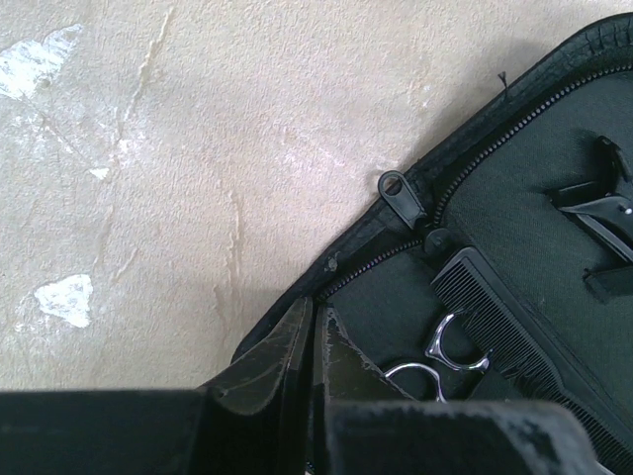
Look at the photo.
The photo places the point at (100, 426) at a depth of 0.03 meters.
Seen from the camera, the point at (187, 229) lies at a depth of 0.14 meters.
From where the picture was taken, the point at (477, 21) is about 0.15 meters away.
